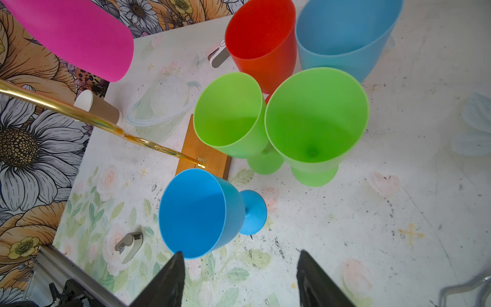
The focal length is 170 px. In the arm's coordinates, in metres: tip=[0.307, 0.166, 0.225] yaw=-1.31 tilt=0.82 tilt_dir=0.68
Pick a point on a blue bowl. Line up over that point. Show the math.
Blue bowl: at (343, 30)
Where the gripper would land: (290, 228)
Gap right in the image ≈ 0.092 m
Gap up in the image ≈ 0.217 m
Image right, in the arm's axes = (cos(yaw), sin(yaw)) = (cos(-1.31), sin(-1.31)) = (0.258, -0.966)
Image up, in the arm's axes = (-sin(yaw), cos(yaw)) = (0.966, 0.258)
Move = gap right * image right + gap up * image up = 0.092 * (0.258, -0.966) + 0.217 * (0.966, 0.258) = (0.233, -0.033) m
Target = tip + move = (0.307, 0.166) + (0.233, -0.033) = (0.540, 0.133) m
Distance to move = sqrt(0.233^2 + (-0.033)^2) = 0.235 m
Lined up to begin with (within 0.02 m)? 0.235 >= 0.02, so no
